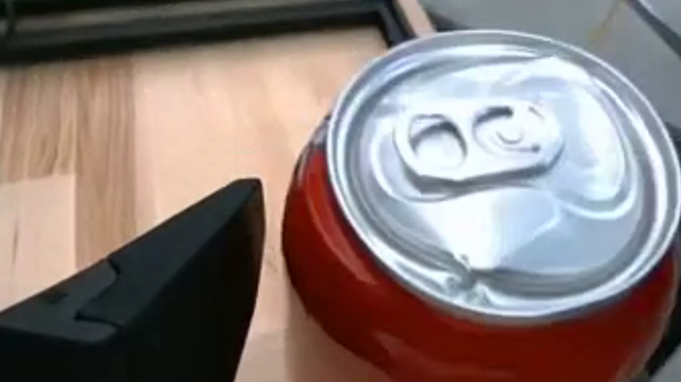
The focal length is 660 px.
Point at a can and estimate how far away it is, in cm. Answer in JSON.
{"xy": [486, 196], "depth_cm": 8.9}
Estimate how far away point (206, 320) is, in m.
0.081
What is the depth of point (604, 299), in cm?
8.4
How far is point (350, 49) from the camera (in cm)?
51.5
